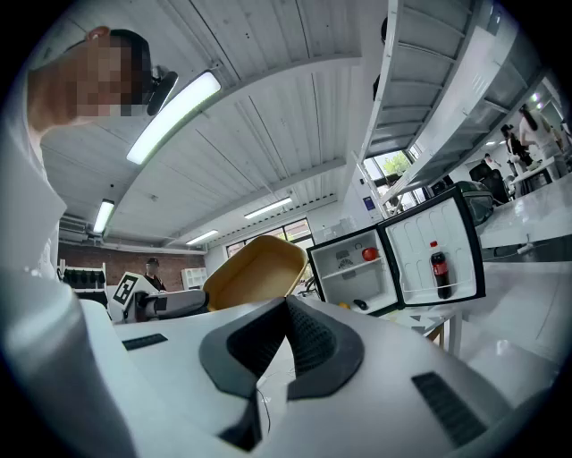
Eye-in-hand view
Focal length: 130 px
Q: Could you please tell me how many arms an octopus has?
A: An octopus has eight arms.
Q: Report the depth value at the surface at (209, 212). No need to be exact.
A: I'd estimate 10 feet.
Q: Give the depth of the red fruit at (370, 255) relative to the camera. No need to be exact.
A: It's about 2 feet away.
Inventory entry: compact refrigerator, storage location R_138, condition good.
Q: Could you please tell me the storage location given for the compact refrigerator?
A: The storage location given is R_138.
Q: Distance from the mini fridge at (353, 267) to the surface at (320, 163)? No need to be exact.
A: Best guess: 8 feet.
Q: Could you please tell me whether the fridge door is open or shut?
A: The fridge door is open.
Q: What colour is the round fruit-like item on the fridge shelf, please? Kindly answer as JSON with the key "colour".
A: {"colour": "red"}
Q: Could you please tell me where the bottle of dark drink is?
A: The bottle is on the inside of the fridge door, in the door shelf.
